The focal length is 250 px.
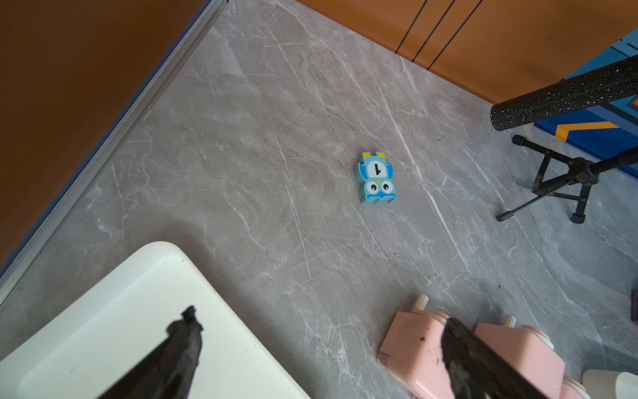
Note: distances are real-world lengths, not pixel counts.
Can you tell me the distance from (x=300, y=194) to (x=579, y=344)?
18.25 inches

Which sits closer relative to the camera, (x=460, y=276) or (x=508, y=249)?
(x=460, y=276)

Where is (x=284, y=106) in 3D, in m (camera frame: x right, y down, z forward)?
(-0.052, -0.133, 0.374)

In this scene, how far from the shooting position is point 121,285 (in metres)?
0.263

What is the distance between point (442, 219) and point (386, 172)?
114mm

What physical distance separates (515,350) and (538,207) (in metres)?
0.270

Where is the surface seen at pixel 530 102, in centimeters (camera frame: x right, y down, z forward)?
(29.0, -12.5, 32.9)

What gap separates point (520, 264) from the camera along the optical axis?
38.3cm

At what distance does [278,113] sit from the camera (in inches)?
14.53

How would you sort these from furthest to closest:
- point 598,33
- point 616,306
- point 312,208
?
point 616,306 > point 598,33 > point 312,208

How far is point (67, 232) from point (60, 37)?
0.622 feet

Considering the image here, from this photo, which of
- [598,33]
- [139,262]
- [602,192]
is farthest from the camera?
[602,192]

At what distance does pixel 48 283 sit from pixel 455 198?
51.6cm

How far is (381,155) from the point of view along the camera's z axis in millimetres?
364

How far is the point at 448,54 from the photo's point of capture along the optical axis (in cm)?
45.6

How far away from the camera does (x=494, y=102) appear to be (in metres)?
0.504

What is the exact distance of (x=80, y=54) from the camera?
0.283 m

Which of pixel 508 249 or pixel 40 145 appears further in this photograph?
pixel 508 249

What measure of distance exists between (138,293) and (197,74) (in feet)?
0.906

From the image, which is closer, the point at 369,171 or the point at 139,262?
the point at 139,262

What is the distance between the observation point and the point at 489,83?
0.475 metres

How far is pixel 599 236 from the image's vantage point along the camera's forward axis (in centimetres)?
43.6

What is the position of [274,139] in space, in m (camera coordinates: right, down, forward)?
(-0.063, -0.080, 0.355)
